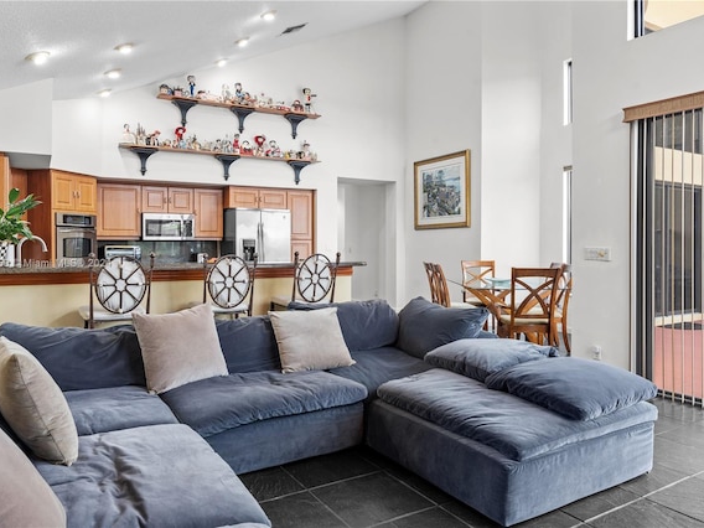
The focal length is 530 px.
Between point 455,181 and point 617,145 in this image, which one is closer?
point 617,145

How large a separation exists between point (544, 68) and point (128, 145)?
550 cm

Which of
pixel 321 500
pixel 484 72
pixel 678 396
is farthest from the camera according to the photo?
pixel 484 72

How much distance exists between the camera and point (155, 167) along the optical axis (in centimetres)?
676

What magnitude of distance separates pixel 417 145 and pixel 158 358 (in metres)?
6.15

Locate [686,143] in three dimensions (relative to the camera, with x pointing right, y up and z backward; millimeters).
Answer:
(2388, 864, -3820)

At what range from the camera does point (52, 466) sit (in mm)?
1821

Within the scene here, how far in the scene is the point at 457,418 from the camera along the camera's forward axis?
2432 mm

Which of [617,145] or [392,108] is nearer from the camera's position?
[617,145]

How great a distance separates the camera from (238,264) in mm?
4316

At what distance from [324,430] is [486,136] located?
5.15 m

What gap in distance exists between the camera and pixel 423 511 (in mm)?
2334

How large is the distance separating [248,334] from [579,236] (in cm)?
294

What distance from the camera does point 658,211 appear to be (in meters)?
4.00

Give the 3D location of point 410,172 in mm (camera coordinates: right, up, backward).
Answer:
(916, 1418, -8293)

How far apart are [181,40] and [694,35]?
4139mm

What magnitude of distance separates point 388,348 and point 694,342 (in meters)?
2.19

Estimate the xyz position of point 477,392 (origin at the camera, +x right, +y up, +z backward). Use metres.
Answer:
(0.64, -0.65, -2.71)

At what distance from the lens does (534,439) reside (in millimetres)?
2189

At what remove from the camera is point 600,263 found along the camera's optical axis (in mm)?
4389

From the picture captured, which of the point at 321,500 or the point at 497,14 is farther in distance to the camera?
the point at 497,14

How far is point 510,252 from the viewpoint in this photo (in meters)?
7.17

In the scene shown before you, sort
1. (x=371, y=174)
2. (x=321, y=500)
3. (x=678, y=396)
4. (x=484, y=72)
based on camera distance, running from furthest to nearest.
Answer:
(x=371, y=174)
(x=484, y=72)
(x=678, y=396)
(x=321, y=500)
